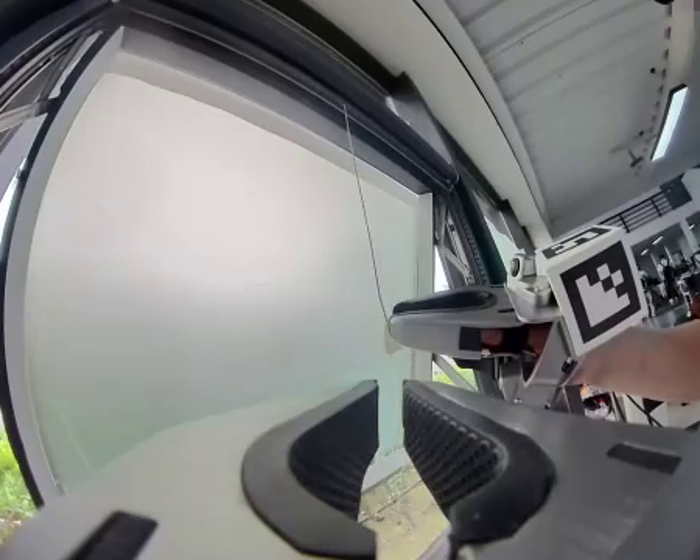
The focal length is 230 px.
How much further from the lens than the spot at 419,405 is the spot at 273,87?
(A) 6.2 inches
(B) 8.9 inches
B
Along the camera's depth axis, how much farther is the spot at 479,131 than the spot at 504,332?
(A) 61.3 inches
(B) 42.0 inches
B
closest to cam between the spot at 472,417 and the spot at 274,417?
(A) the spot at 274,417
(B) the spot at 472,417
B
